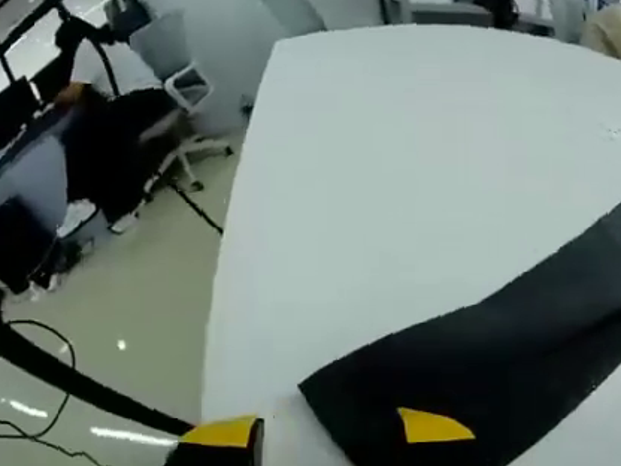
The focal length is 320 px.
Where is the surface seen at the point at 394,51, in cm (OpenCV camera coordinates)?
(13.9, -32.2, 47.6)

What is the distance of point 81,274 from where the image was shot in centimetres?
143.1

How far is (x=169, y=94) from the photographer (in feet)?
4.120

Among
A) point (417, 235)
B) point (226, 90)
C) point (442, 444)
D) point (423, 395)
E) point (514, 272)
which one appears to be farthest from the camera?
point (226, 90)

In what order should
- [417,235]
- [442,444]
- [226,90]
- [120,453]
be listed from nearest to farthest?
[442,444] < [417,235] < [120,453] < [226,90]

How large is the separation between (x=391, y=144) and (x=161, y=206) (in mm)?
1643

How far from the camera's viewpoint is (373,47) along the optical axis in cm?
51.3

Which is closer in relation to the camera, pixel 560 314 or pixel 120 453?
pixel 560 314

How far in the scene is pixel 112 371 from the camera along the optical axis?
1001 millimetres

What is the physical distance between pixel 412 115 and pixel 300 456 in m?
0.302

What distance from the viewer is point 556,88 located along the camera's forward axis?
335 millimetres

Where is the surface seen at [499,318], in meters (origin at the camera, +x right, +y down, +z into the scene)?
(0.097, 0.042, 0.137)

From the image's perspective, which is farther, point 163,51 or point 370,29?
point 163,51

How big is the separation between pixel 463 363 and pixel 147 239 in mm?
1629

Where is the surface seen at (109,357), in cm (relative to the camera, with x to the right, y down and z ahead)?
(-84.4, 48.0, 104.6)

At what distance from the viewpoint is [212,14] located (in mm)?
1595

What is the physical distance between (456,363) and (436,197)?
0.119 m

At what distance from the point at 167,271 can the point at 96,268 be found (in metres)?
0.552

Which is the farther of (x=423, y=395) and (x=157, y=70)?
(x=157, y=70)

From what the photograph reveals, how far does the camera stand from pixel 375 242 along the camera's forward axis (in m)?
0.190

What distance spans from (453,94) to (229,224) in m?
0.291

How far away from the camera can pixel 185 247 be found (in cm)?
137.5

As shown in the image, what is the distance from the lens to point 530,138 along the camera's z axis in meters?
0.247
